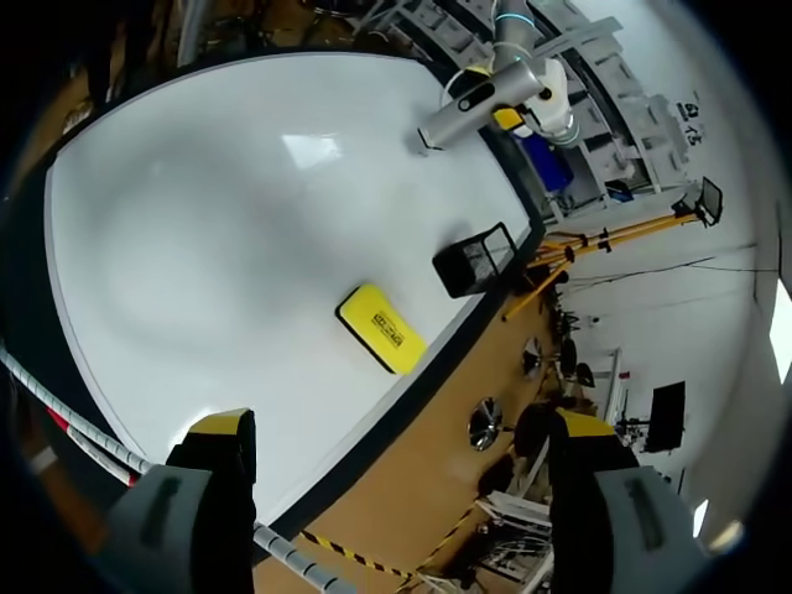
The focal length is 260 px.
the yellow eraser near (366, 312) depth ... 27.8cm
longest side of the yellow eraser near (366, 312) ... 11.1cm
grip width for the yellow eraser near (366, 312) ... 5.3cm
